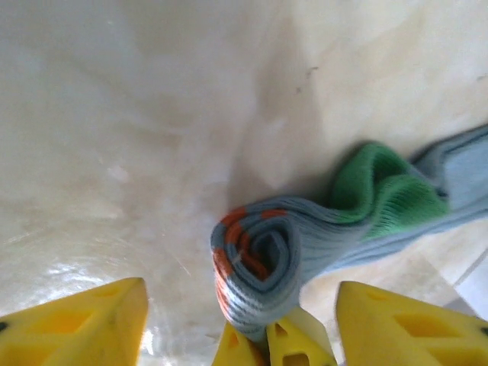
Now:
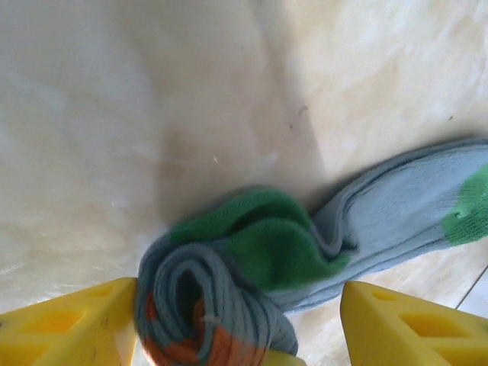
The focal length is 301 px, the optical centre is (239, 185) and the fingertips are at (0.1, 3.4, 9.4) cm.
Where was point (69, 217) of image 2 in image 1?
[61, 191]
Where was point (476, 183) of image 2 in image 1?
out of view
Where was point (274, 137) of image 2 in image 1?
[279, 102]
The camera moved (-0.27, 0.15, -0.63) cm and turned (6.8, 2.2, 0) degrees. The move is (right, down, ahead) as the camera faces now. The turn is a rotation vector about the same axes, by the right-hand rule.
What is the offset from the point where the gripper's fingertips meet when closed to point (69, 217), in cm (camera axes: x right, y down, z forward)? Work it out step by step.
Same point in image 1: (61, 191)
Lens distortion: small
Without the rotation = (61, 191) rotated by (-6.8, -2.2, 0) degrees = (43, 228)
Shift in x = 43 - 69 = -26 px
Pixels from centre = 43 - 239 = -196 px
Depth = (focal length · move right - pixels from centre · move ahead) / shift = (301 · (-0.27) - (-196) · (-0.63)) / (-26) = (-81.27 - 123.48) / (-26) = -204.75 / (-26) = 7.9 cm
Right of the camera = (x - centre x) · depth / focal length = (69 - 239) · 7.9 / 301 = -4.5 cm
Down from the camera = (y - centre y) · depth / focal length = (217 - 185) · 7.9 / 301 = 0.8 cm
Offset = (right, down, depth) - fingertips = (-4.5, 0.8, 7.9) - (0.1, 3.4, 9.4) = (-4.6, -2.6, -1.5) cm
Would the fingertips close on that exact spot? no
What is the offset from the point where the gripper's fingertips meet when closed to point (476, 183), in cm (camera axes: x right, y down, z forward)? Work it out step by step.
Same point in image 1: out of view, so can't triangulate
Estimated depth ≈ 14.5 cm
Right of the camera ≈ 11.6 cm
Down from the camera ≈ -0.1 cm
Offset = (right, down, depth) - fingertips = (11.6, -0.1, 14.5) - (0.1, 3.4, 9.4) = (11.5, -3.5, 5.1) cm
Would the fingertips close on that exact spot? no
